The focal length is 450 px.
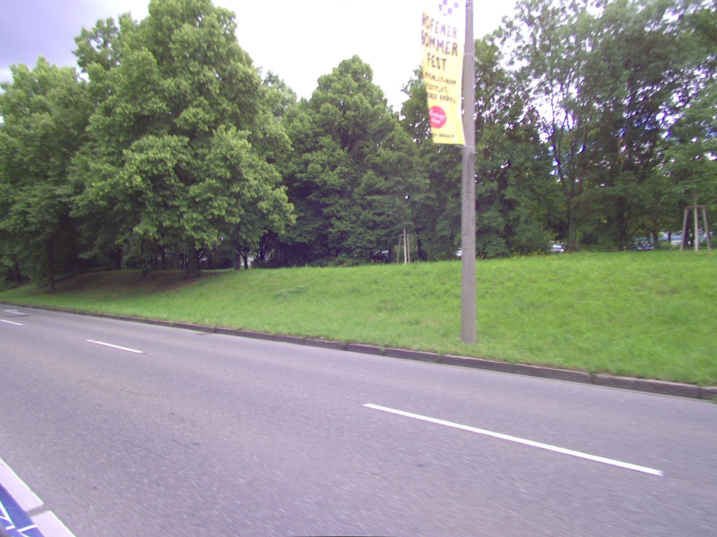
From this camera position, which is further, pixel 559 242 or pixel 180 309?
pixel 559 242

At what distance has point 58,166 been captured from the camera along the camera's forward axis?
25.7m

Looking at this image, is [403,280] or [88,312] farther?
[88,312]

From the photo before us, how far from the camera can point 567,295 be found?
11.0m

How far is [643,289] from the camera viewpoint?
10693mm

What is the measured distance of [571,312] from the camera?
394 inches

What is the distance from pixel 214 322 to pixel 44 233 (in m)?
23.3

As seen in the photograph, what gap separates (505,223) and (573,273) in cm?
2030

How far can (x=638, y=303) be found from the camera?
32.1 feet

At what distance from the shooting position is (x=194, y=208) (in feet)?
72.2

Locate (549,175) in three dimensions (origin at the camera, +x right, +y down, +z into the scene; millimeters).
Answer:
(12995, -6194, 30877)

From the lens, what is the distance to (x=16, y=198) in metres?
28.6

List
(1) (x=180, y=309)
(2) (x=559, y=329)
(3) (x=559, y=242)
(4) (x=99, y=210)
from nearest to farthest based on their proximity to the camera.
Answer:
(2) (x=559, y=329), (1) (x=180, y=309), (4) (x=99, y=210), (3) (x=559, y=242)

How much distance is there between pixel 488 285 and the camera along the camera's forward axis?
12.9 meters

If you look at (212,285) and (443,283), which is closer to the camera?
(443,283)

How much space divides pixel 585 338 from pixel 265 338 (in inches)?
285

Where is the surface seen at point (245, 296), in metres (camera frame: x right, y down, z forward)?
(-4.81, 1.18, 18.81)

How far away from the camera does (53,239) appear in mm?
32705

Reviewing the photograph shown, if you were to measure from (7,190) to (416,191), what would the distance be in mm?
28699

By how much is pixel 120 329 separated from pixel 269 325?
217 inches

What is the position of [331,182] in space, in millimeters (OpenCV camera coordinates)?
(-2080, -6362, 33872)

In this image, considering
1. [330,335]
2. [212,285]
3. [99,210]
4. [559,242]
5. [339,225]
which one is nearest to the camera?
[330,335]

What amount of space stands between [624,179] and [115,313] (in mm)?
30374
